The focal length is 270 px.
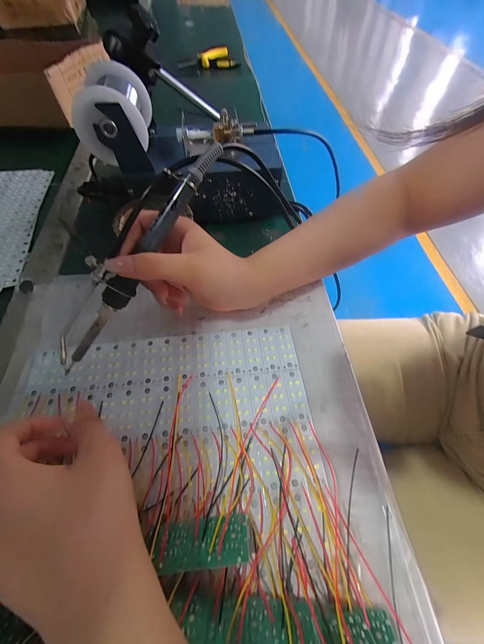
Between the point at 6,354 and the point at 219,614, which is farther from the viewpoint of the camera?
the point at 6,354

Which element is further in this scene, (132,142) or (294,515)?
(132,142)

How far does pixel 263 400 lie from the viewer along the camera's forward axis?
9.06 inches

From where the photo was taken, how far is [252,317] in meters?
0.275

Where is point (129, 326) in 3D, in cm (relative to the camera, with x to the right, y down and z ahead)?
(-11.3, 0.5, 26.8)

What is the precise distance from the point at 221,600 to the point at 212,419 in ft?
0.348

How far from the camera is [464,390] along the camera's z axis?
351 millimetres

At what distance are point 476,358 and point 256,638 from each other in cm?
39.4

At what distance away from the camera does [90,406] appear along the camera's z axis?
0.225m

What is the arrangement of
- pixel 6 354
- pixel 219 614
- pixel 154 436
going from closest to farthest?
pixel 219 614, pixel 154 436, pixel 6 354

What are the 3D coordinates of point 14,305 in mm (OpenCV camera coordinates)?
(-237, -17, 278)

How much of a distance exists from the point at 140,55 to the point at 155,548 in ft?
1.455

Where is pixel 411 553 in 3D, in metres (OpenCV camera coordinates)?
(0.113, 0.154, 0.177)

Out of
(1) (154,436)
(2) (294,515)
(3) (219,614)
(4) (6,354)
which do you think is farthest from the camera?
(4) (6,354)

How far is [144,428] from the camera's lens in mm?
217

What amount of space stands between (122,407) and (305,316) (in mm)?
190

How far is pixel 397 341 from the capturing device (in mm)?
376

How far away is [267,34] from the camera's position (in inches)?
25.71

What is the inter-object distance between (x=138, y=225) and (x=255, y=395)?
0.168 metres

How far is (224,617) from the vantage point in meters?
0.152

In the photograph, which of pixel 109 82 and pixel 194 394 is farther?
pixel 109 82

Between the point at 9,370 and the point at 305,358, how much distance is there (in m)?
0.270

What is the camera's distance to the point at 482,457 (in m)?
0.302
